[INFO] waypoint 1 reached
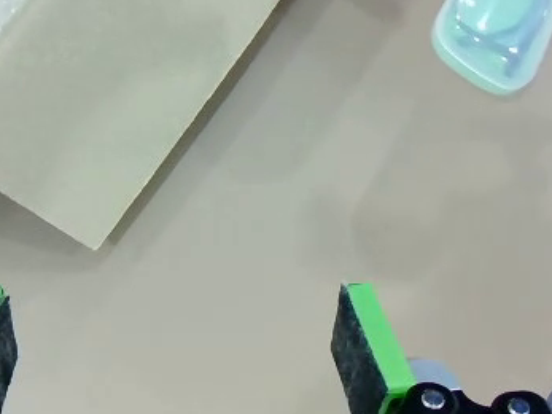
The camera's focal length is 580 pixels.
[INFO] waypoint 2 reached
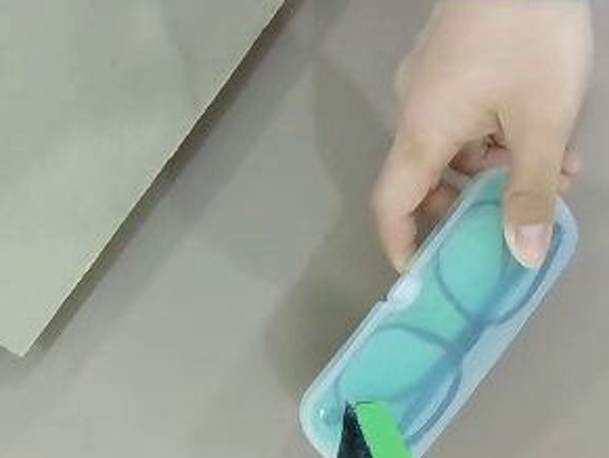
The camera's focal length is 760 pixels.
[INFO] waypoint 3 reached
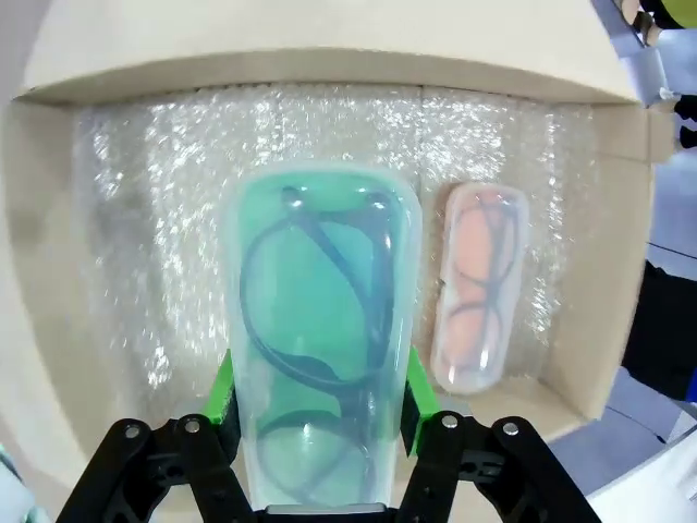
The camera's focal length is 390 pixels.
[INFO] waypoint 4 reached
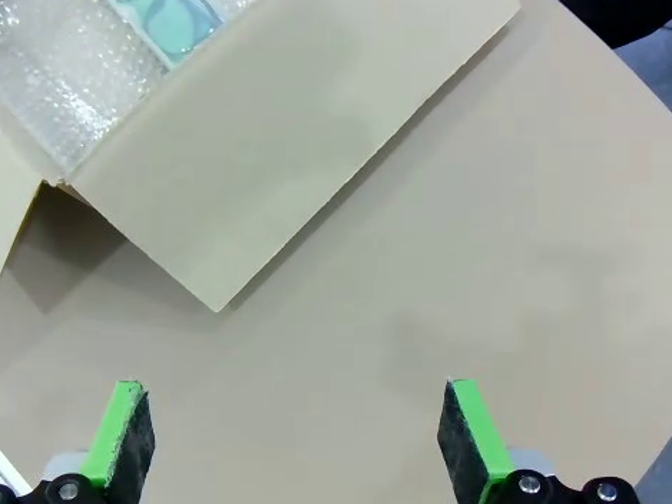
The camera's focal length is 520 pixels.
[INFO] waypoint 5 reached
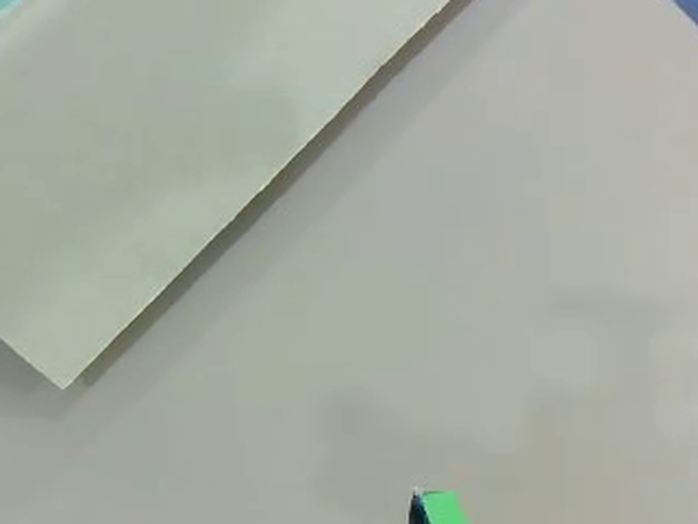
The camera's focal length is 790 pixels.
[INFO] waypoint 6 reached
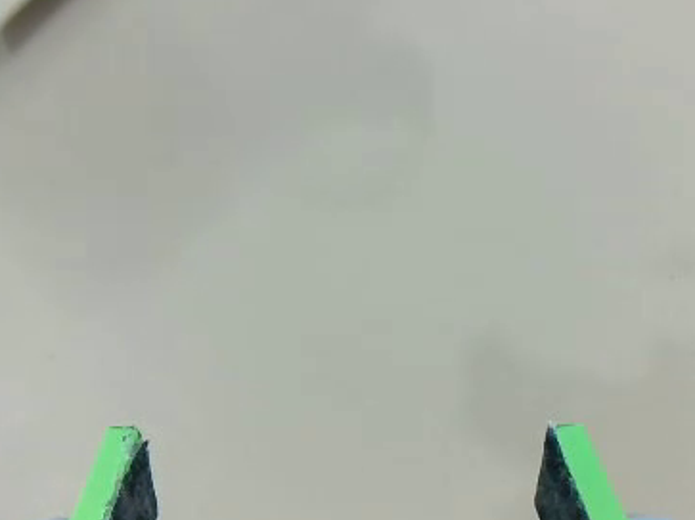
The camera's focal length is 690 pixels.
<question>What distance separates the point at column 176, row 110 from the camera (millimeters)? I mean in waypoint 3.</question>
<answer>202</answer>
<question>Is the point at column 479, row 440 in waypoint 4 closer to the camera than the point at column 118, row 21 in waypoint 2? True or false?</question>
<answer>True.</answer>
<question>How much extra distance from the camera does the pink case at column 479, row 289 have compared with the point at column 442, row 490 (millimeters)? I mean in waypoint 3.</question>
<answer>197</answer>
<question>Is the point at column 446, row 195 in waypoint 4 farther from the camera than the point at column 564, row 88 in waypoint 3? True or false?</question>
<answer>True.</answer>
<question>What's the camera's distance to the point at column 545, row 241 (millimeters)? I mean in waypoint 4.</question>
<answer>365</answer>
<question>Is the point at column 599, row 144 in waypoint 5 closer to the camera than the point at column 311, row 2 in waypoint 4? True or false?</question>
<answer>False.</answer>
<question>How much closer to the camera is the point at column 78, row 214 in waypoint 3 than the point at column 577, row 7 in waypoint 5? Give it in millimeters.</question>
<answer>225</answer>
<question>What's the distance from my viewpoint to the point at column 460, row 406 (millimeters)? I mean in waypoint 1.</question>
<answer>101</answer>
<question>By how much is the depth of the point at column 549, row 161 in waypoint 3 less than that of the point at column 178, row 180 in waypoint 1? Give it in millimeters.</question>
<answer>102</answer>
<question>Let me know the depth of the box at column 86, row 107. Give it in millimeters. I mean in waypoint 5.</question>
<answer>286</answer>
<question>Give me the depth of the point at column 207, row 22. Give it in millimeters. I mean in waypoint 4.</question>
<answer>353</answer>
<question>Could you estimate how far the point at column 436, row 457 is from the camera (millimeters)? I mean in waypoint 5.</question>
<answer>354</answer>
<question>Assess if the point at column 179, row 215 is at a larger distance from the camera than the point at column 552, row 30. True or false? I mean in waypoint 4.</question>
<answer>False.</answer>
